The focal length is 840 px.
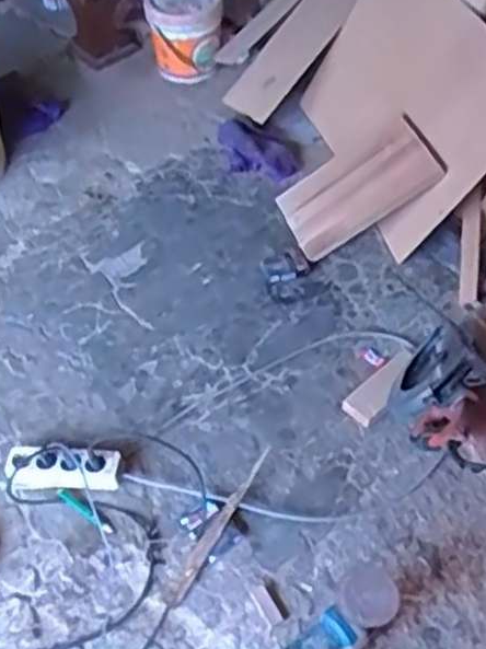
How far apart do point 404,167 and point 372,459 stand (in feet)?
2.17

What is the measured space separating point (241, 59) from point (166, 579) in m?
1.39

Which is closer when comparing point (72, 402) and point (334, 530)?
point (334, 530)

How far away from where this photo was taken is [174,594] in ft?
4.37

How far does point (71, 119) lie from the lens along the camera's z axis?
6.850 ft

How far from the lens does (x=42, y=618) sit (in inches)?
51.69

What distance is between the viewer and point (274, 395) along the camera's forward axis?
1.59 meters

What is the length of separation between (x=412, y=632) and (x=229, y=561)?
30.6 centimetres

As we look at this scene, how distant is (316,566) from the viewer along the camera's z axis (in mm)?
1352

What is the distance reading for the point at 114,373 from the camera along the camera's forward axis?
160.9 centimetres

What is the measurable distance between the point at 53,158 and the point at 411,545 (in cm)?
125.1

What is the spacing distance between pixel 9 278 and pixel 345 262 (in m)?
0.73

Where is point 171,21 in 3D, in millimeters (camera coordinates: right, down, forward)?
(-181, -761, 2142)

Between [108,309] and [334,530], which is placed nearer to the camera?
[334,530]

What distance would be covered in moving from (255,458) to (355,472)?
0.577 ft

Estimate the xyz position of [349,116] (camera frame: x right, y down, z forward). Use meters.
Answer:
(0.246, -0.480, 1.965)

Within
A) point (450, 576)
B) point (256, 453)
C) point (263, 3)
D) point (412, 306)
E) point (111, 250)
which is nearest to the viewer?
point (450, 576)

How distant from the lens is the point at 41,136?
2.12m

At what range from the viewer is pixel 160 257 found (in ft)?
6.03

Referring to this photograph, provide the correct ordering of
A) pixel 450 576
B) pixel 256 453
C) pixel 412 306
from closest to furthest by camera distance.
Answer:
pixel 450 576 < pixel 256 453 < pixel 412 306

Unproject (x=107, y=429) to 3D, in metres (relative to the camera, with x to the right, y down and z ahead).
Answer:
(-0.247, 0.192, 1.526)

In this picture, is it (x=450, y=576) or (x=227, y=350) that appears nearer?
(x=450, y=576)

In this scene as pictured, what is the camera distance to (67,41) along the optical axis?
2485mm
